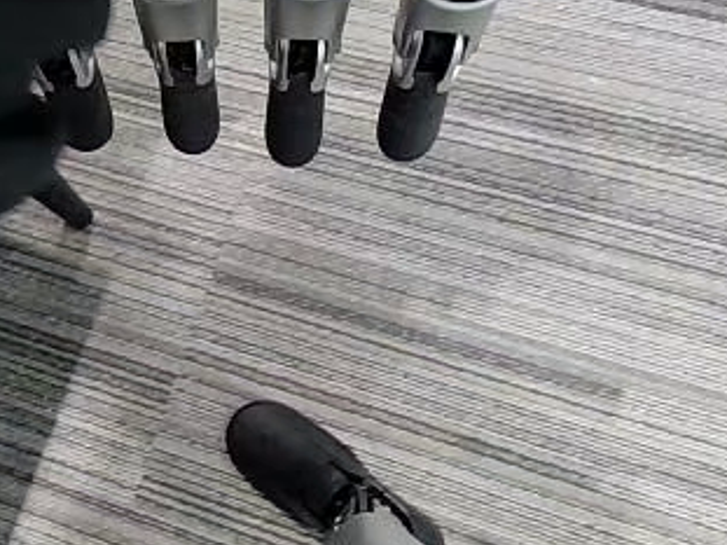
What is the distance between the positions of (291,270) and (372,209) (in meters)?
0.083

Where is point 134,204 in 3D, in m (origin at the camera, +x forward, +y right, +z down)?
(0.609, -0.193, -0.058)

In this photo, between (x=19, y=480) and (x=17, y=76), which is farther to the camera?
(x=19, y=480)

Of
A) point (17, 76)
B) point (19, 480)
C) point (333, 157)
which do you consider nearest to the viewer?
point (17, 76)

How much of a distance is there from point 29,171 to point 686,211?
61.7 cm

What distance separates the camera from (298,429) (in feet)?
1.771

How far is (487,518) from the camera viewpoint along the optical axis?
1.792 ft

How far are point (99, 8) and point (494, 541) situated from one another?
0.533 meters

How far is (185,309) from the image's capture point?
1.912ft

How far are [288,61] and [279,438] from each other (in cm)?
40.7

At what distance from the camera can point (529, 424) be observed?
1.860 ft

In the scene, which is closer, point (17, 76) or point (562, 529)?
point (17, 76)

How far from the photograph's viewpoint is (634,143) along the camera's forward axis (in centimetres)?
63.4

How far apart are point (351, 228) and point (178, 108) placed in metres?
0.425

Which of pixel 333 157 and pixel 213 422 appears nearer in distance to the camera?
pixel 213 422

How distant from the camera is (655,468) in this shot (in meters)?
0.562

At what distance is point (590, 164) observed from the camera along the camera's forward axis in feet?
2.059

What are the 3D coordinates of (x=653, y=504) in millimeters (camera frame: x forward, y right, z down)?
(556, 201, 165)

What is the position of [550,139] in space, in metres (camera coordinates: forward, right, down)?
(0.633, 0.146, -0.105)

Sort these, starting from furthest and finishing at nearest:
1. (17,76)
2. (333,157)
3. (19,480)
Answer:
(333,157), (19,480), (17,76)

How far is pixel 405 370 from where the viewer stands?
575mm

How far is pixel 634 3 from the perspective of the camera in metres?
0.670

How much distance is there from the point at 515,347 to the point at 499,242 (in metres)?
0.084
